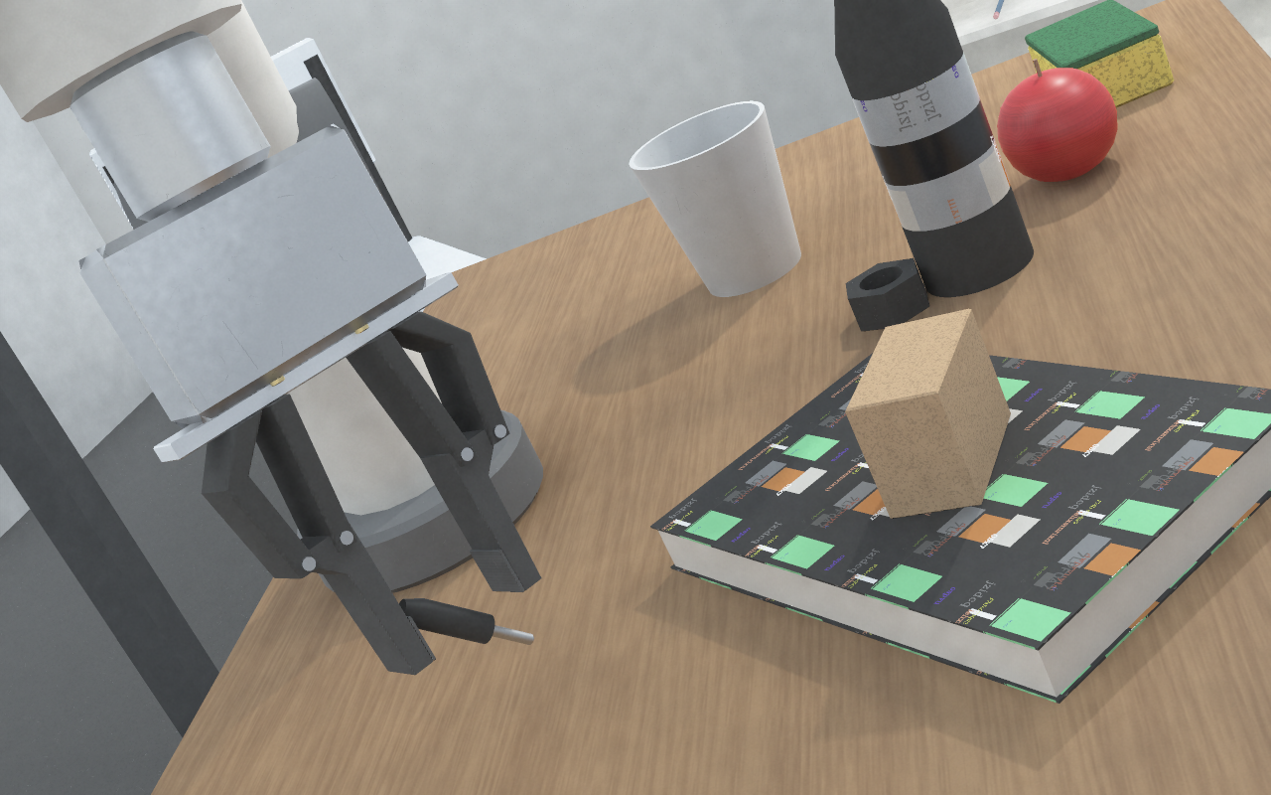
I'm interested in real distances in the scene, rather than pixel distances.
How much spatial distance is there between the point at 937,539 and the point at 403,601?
8.02 inches

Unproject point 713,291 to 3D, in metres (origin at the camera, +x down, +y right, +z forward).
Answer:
(-0.065, 0.048, 1.003)

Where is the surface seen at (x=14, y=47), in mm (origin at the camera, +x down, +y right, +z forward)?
(-103, -183, 480)

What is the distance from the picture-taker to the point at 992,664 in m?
0.56

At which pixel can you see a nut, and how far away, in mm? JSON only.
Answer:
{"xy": [887, 294], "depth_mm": 846}

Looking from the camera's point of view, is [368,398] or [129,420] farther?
[129,420]

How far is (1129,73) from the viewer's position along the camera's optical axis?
98.9 centimetres

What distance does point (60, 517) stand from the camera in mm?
2282

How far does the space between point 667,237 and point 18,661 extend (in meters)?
2.51

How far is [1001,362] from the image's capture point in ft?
2.35

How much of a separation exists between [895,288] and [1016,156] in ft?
0.43

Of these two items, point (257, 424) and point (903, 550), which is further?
point (903, 550)

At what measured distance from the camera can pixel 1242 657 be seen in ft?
1.72

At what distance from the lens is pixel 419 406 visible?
541mm

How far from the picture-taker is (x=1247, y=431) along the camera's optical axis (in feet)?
1.94

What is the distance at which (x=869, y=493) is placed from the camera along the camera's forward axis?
2.183 ft

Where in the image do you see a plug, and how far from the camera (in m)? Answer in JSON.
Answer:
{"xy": [459, 622], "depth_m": 0.551}

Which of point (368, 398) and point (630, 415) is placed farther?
point (630, 415)

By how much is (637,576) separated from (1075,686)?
0.24m
